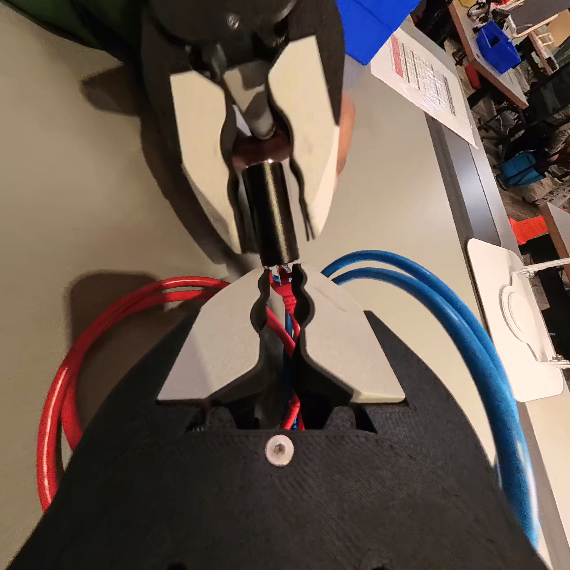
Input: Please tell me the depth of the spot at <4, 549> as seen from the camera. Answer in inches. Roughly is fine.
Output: That's 4 in.
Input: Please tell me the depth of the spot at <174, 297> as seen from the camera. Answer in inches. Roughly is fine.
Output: That's 6 in.
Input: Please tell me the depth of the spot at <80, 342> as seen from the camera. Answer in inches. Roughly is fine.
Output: That's 5 in.
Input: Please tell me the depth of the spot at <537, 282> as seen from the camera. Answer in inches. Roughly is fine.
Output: That's 94 in.
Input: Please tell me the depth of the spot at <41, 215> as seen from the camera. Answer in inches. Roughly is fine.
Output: That's 6 in.
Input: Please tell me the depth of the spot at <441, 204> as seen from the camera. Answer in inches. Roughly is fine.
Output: That's 14 in.
